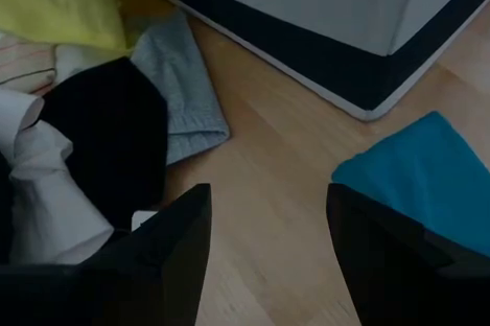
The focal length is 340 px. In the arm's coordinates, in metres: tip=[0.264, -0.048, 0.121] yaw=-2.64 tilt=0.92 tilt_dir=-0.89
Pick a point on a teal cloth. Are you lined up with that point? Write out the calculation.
Teal cloth: at (443, 190)
Spot straight below the gripper: (296, 268)
Offset right in the picture ≈ 0.090 m
Offset up in the picture ≈ 0.036 m
Picture right, in the arm's axes = (cos(yaw), sin(yaw)) = (cos(-2.64), sin(-2.64)) = (-0.877, -0.481)
Picture up, in the arm's axes = (-sin(yaw), cos(yaw)) = (0.481, -0.877)
Move = offset right × picture right + offset up × picture up = 0.090 × (-0.877, -0.481) + 0.036 × (0.481, -0.877) = (-0.062, -0.075) m
New position = tip + move = (0.264, -0.048) + (-0.062, -0.075) = (0.202, -0.123) m
Distance to move = √((-0.062)² + (-0.075)²) = 0.097 m
Lined up (within 0.02 m)? 0.097 ≥ 0.02, so no
